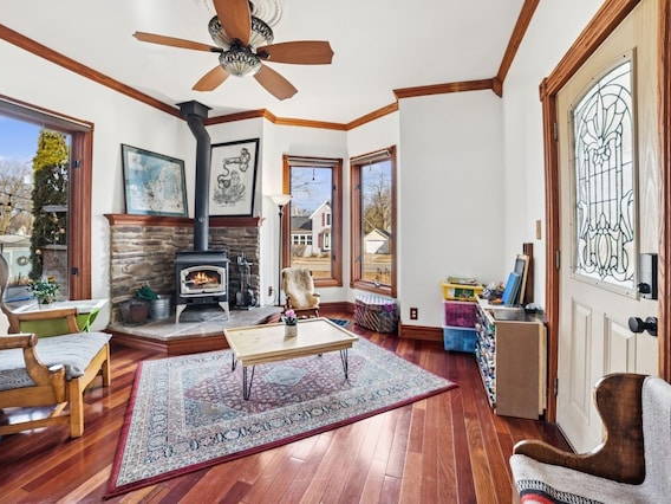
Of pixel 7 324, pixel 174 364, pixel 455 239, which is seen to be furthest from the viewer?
pixel 455 239

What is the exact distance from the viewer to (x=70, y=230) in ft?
11.4

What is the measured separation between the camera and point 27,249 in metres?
3.18

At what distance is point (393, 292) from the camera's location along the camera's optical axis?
173 inches

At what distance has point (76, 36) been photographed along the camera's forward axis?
283 cm

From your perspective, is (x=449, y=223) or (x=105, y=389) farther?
(x=449, y=223)

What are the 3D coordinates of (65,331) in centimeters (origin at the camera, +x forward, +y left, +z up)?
(257, 209, -62)

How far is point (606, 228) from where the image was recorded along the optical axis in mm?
1606

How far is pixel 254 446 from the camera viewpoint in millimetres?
1881

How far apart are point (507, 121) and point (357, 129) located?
7.16 feet

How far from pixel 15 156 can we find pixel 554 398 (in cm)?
477

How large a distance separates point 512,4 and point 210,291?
3.94 m

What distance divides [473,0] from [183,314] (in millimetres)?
4149

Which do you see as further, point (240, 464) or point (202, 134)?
point (202, 134)

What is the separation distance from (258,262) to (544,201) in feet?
11.1

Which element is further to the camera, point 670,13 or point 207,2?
point 207,2

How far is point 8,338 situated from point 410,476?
2221mm

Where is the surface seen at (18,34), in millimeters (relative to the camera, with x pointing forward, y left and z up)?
(2792, 2673, 1827)

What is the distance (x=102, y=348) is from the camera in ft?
8.01

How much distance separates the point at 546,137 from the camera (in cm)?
218

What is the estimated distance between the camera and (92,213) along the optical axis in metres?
3.58

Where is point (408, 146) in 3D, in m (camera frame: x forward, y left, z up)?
(3.85, -0.82, 1.21)

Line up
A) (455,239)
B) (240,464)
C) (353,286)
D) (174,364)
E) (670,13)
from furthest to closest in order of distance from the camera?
(353,286), (455,239), (174,364), (240,464), (670,13)
